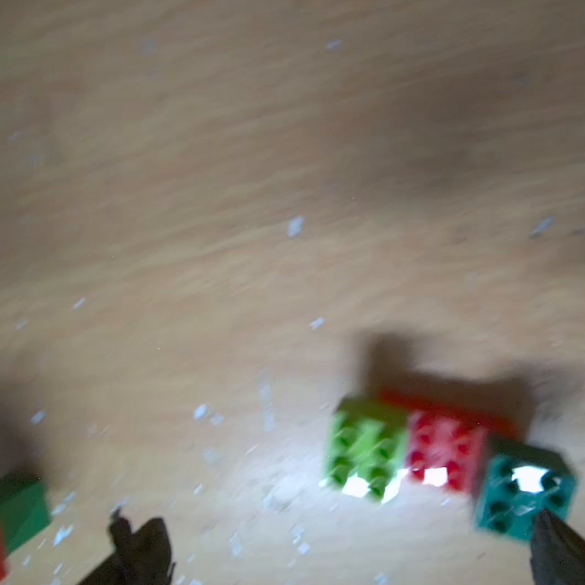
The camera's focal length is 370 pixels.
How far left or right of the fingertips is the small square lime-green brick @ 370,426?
Right 0.4 in.
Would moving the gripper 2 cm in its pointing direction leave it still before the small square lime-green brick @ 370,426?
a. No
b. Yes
b
